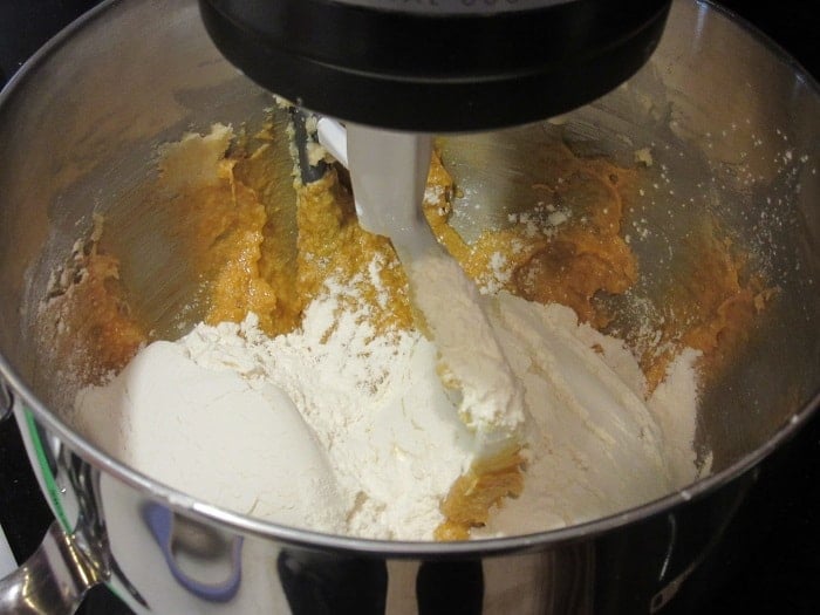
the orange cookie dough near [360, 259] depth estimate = 0.361 meters
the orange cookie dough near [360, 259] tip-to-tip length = 0.184 meters
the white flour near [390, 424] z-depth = 0.332 meters
